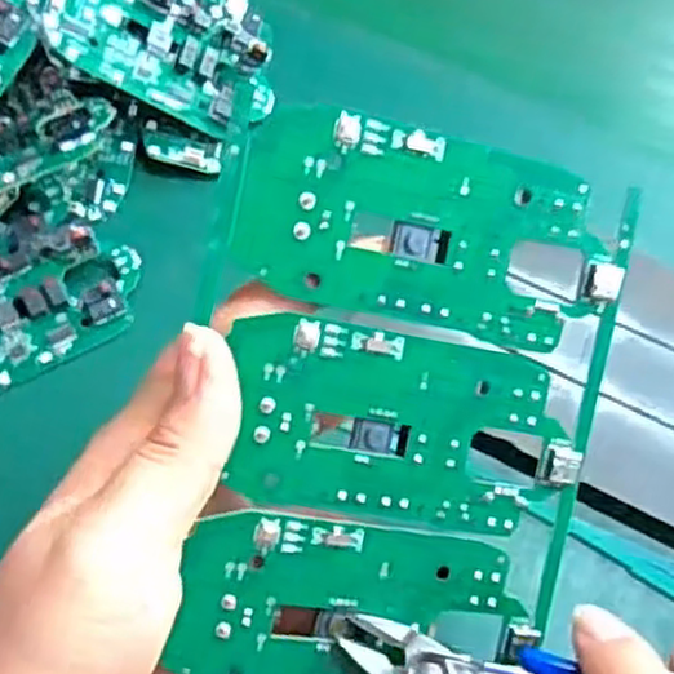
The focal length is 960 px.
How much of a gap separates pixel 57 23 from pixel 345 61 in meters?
0.126

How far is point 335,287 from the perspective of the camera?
0.229 meters

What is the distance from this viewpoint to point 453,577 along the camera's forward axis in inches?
9.74

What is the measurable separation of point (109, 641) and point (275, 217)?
0.100 m

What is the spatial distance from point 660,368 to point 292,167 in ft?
0.647

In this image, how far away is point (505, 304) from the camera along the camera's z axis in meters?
0.244

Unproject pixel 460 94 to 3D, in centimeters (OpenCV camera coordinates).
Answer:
(5.3, -10.5, 42.9)

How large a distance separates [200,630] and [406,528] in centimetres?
5.6

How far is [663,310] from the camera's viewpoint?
37.1 cm

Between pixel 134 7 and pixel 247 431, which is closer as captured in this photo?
pixel 247 431

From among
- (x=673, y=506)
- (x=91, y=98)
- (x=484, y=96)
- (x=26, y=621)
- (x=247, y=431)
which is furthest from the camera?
(x=484, y=96)

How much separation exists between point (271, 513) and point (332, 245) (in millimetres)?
65

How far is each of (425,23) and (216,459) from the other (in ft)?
1.025

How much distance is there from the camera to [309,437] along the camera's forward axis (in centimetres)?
23.0

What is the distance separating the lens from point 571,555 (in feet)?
1.114

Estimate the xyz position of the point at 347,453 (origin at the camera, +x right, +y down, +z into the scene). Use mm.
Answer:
(3, 29, 234)

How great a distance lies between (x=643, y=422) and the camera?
1.143 feet

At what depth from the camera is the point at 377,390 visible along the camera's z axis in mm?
235

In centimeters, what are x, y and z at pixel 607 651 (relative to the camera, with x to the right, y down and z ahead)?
(6.2, 7.2, 22.1)

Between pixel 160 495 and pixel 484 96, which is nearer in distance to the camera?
pixel 160 495

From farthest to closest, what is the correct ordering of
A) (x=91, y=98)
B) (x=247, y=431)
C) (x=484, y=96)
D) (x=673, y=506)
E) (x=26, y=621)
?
1. (x=484, y=96)
2. (x=91, y=98)
3. (x=673, y=506)
4. (x=247, y=431)
5. (x=26, y=621)

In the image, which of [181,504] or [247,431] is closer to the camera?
[181,504]

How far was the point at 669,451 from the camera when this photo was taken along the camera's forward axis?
0.346m
